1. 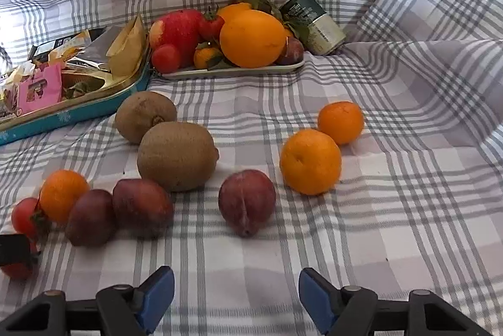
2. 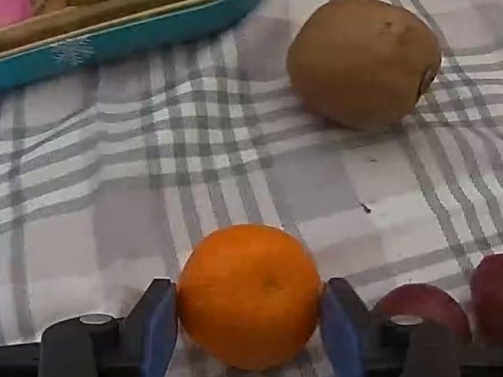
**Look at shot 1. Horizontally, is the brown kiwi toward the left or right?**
left

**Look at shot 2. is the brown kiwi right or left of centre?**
right

